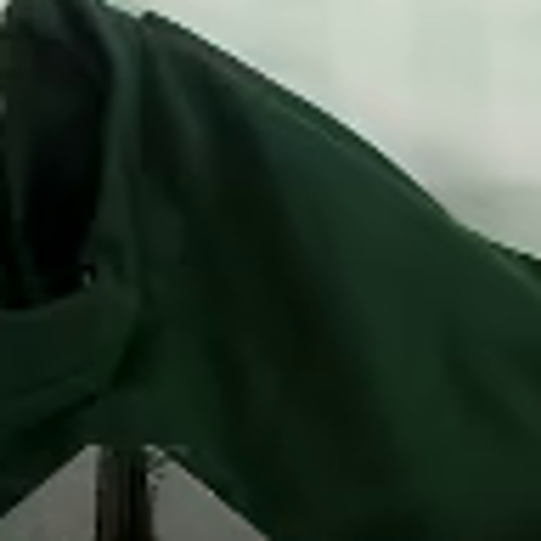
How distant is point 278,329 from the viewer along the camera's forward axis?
0.420 m

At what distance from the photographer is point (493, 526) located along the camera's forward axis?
46.1 cm

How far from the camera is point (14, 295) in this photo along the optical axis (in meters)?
0.397

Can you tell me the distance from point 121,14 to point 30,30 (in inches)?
1.19

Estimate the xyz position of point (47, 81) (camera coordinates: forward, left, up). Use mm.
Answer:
(408, 67, 57)

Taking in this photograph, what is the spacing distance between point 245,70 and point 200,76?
0.033 m

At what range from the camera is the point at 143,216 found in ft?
1.343

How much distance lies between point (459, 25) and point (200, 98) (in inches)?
6.87

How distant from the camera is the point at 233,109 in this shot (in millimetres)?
413

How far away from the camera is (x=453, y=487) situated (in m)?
0.446

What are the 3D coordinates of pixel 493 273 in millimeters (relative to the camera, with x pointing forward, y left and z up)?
(459, -73, -1)

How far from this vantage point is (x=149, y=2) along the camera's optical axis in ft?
1.536

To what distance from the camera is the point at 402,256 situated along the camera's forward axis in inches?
17.14

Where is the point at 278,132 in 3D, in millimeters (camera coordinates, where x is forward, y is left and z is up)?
(415, -2, 42)

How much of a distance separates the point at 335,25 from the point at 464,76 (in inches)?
2.56

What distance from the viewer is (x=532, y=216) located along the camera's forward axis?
1.840 feet

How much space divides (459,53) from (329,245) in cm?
16.5
